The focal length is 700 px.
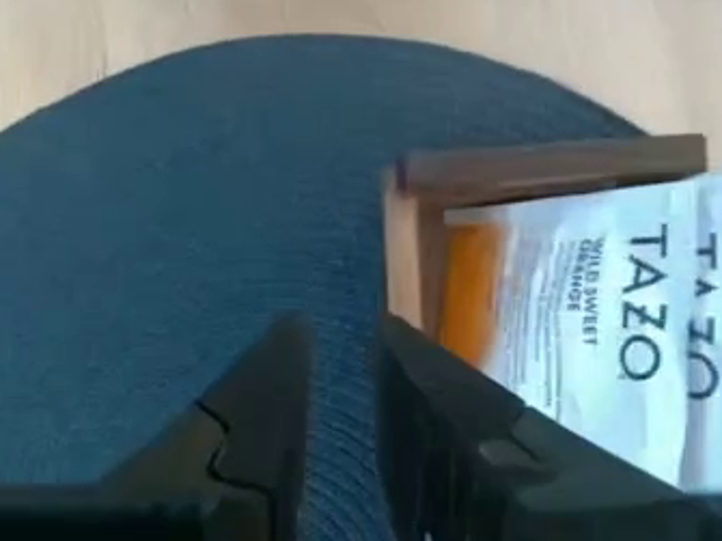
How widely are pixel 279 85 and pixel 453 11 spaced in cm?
6.5

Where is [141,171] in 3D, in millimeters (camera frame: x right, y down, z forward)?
(-82, -37, 249)

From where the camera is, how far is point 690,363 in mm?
160

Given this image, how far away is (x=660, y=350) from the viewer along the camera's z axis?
0.537 feet

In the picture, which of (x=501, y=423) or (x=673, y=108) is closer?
(x=501, y=423)

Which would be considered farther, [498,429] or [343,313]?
[343,313]

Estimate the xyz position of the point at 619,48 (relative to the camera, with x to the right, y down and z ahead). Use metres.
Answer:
(0.082, -0.072, 0.234)

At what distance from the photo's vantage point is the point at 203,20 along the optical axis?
252mm

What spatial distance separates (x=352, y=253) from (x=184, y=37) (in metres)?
0.103

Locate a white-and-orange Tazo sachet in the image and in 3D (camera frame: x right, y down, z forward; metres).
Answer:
(649, 326), at (0.063, 0.012, 0.166)

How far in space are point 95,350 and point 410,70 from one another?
0.493ft

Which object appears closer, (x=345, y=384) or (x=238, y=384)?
(x=238, y=384)

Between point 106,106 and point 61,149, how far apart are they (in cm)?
2.4

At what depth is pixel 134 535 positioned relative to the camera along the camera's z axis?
34mm

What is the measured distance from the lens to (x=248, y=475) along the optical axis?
0.064m

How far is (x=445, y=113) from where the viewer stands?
0.239 meters

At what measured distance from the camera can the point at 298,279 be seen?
0.241 m

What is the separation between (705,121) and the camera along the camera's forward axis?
0.230 metres
